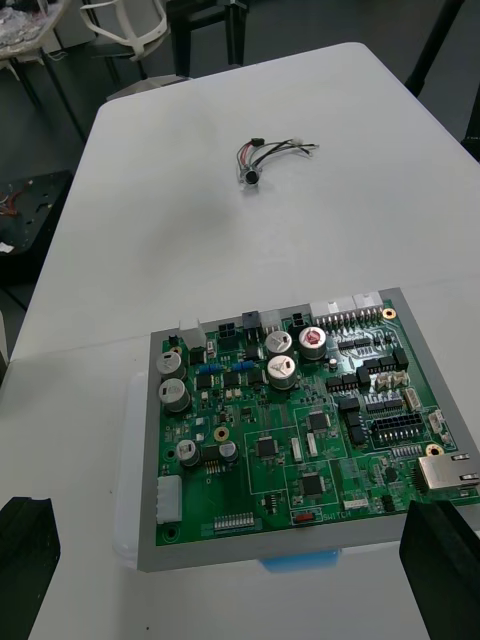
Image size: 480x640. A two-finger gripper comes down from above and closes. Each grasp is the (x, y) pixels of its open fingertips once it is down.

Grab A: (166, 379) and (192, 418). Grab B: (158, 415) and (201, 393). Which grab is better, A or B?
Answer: B

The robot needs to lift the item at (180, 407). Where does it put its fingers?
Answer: [[135, 398], [222, 399]]

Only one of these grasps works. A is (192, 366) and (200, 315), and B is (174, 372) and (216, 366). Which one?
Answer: A

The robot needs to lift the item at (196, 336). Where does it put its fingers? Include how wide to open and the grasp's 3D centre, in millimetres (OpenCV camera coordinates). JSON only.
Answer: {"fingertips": [[175, 343], [215, 337]], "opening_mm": 30, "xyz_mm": [-29, 14, 288]}

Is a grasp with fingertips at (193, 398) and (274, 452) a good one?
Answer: No

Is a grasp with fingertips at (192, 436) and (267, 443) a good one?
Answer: No

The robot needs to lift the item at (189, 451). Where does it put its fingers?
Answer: [[172, 449], [246, 460]]

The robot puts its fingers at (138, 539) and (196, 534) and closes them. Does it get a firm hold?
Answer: No

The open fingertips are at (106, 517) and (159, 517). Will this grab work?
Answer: No

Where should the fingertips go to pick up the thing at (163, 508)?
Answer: [[140, 503], [199, 499]]

